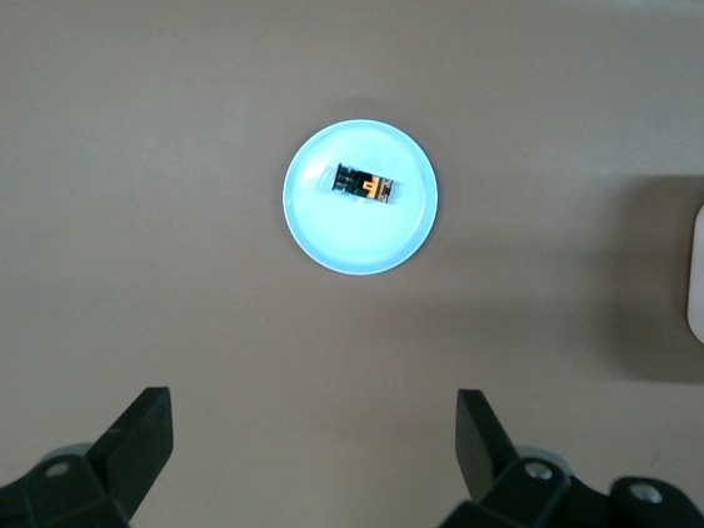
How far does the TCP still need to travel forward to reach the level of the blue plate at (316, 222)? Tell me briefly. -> 0.442 metres from the fingertips.
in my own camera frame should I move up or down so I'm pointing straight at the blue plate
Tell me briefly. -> Up, as the camera sees it.
